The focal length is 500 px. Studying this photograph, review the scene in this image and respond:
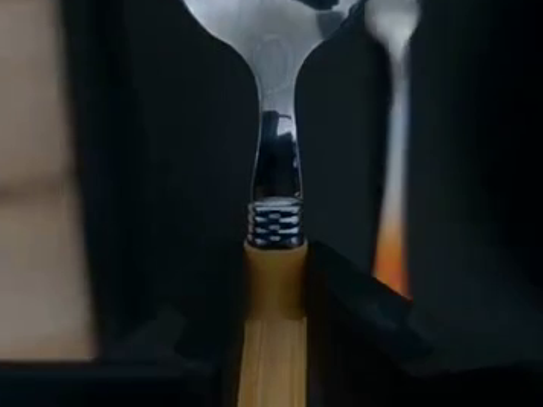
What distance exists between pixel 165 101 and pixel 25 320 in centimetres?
8.4

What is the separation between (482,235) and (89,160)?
0.498 feet

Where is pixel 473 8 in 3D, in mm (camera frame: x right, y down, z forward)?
(77, -74, 190)

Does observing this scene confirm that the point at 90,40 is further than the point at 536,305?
No

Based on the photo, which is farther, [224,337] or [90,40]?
[90,40]

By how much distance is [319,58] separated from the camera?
177mm

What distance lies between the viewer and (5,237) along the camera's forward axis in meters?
0.150

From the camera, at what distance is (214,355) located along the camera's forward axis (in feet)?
0.199

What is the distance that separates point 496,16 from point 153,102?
0.136 metres

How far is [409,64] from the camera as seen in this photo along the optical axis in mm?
186

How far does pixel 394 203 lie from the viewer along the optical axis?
19.0 centimetres

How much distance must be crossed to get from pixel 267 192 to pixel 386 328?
0.134 feet

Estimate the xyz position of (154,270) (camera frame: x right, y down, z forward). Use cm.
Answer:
(-4.0, 2.3, 16.5)

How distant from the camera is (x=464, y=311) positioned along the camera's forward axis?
0.203 meters

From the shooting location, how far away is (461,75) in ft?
0.629

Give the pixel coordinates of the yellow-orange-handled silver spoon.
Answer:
(269, 87)

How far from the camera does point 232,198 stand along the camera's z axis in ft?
0.560

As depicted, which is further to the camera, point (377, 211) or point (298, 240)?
point (377, 211)
